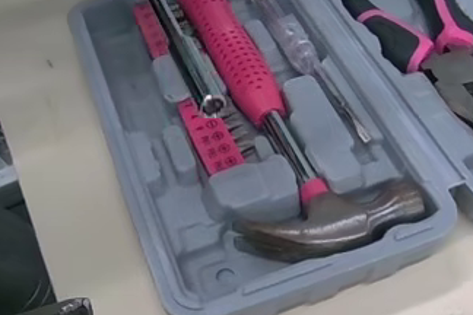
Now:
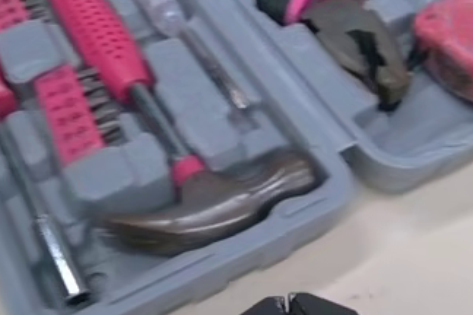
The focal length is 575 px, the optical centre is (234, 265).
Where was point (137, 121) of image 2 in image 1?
[272, 144]
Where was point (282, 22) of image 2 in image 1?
[404, 70]
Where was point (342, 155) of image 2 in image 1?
[450, 191]
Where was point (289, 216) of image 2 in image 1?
[401, 239]
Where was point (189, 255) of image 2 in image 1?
[310, 263]
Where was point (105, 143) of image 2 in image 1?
[243, 160]
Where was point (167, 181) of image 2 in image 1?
[295, 198]
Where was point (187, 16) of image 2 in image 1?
[321, 57]
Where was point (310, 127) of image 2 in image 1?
[423, 164]
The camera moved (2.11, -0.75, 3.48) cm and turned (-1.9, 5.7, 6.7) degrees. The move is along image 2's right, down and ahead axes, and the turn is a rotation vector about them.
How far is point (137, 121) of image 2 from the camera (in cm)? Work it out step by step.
Same point in image 1: (272, 144)
Lens distortion: small
Corrected for the turn = (272, 144) rotated by (1.9, -5.7, -6.7) degrees = (199, 124)
Parallax in x = 199 - 137 = 62 px
Pixels from centre = 199 - 234 = -35 px
Depth = (focal length * move right - pixels from centre * move ahead) / parallax = (575 * 2.11 - (-35) * 3.48) / 62 = (1213.25 - (-121.8)) / 62 = 1335.05 / 62 = 21.5 cm
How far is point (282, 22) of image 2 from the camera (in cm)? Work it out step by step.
Same point in image 1: (404, 70)
Lens distortion: small
Corrected for the turn = (404, 70) rotated by (1.9, -5.7, -6.7) degrees = (321, 38)
Parallax in x = 321 - 282 = 39 px
Pixels from centre = 321 - 234 = 87 px
Depth = (focal length * move right - pixels from centre * move ahead) / parallax = (575 * 2.11 - 87 * 3.48) / 39 = (1213.25 - 302.76) / 39 = 910.49 / 39 = 23.3 cm
